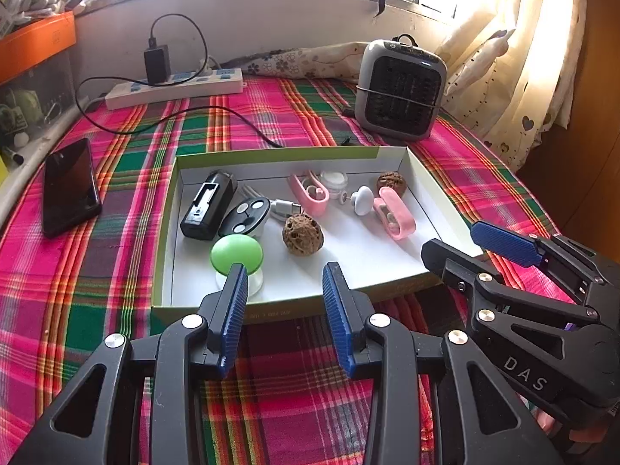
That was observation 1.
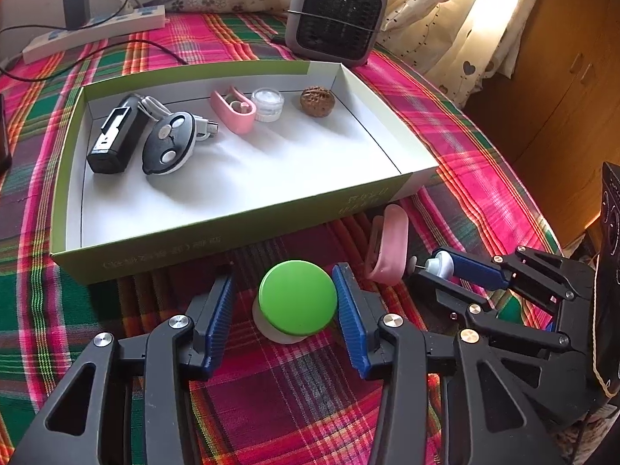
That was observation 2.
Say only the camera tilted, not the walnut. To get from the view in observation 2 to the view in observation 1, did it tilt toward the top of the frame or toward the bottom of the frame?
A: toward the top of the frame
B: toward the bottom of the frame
A: toward the top of the frame

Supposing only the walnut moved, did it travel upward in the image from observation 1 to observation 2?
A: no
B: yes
B: yes

